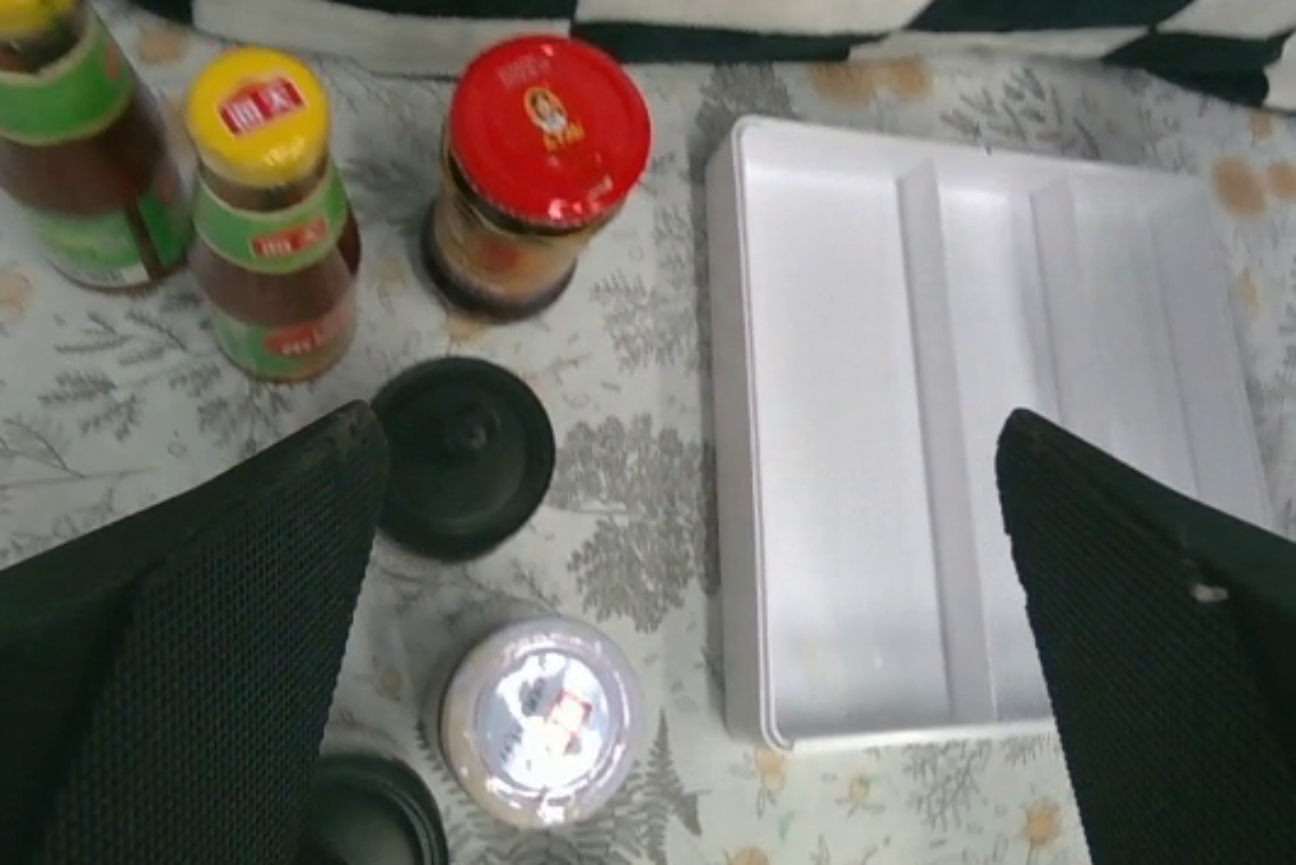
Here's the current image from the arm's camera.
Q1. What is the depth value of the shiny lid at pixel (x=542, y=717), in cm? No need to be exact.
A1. Approx. 32 centimeters.

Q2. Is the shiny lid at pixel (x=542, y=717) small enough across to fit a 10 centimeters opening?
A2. Yes.

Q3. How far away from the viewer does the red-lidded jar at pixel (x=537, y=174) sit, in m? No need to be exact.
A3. Approx. 0.33 meters.

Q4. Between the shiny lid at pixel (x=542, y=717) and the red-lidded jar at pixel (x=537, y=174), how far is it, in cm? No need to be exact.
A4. Approx. 17 centimeters.

